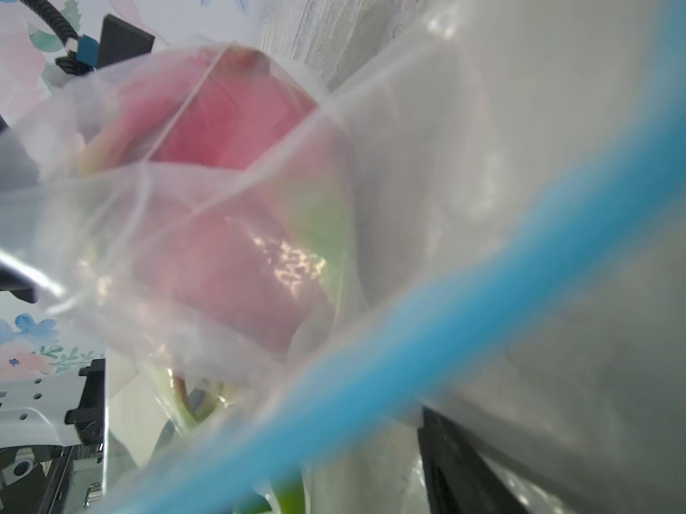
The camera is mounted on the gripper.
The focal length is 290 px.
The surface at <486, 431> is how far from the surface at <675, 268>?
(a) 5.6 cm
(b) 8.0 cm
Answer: a
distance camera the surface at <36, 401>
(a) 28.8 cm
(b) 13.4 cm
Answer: a
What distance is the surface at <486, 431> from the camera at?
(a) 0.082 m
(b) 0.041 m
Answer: a
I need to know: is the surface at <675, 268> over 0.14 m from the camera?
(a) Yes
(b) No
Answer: b
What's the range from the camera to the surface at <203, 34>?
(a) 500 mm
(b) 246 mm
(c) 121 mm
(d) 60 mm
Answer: a
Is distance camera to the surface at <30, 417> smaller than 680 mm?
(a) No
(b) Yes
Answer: b
